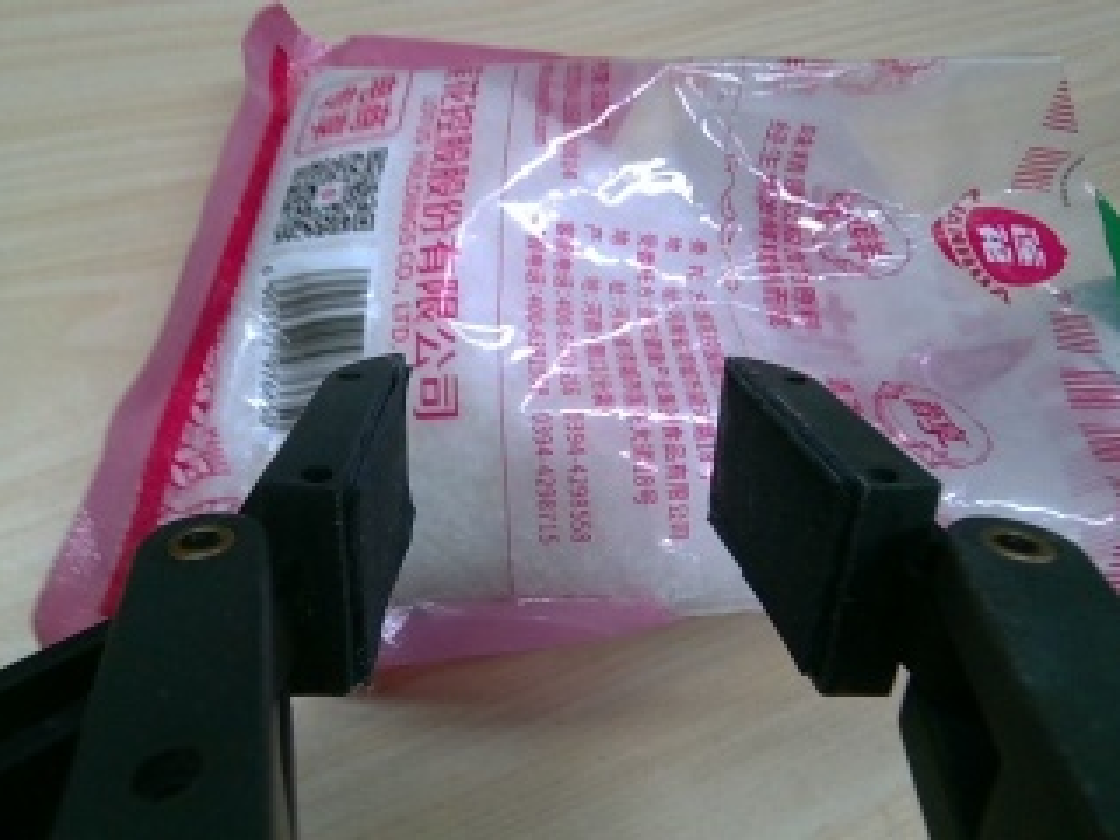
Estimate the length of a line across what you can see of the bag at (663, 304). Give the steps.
True size ≈ 10.4 cm
Opposite edges: (643, 627), (679, 61)
Apparent size = sqrt((679 - 643)^2 + (627 - 61)^2) = 567 px
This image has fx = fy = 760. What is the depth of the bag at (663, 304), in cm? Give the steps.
Depth = focal length * true size / apparent size = 760 * 10.4 / 567 = 13.9 cm
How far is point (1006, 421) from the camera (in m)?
0.13
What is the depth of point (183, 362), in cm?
14.4
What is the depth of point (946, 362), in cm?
13.8
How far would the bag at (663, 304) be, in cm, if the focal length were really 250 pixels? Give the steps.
Depth = focal length * true size / apparent size = 250 * 10.4 / 567 = 4.6 cm
